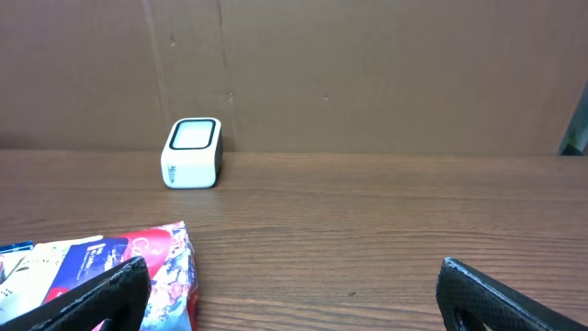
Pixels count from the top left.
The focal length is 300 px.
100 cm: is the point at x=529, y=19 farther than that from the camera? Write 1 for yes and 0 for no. 0
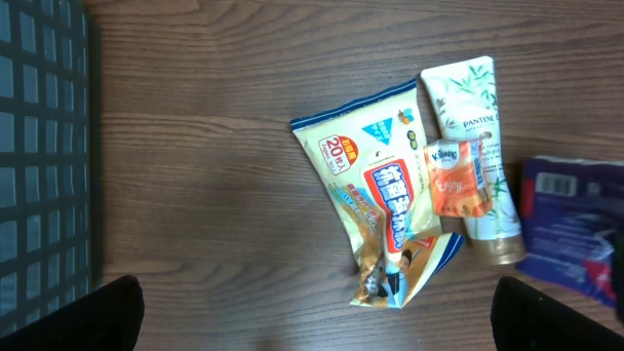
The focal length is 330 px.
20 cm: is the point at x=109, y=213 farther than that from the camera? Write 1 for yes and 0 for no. 1
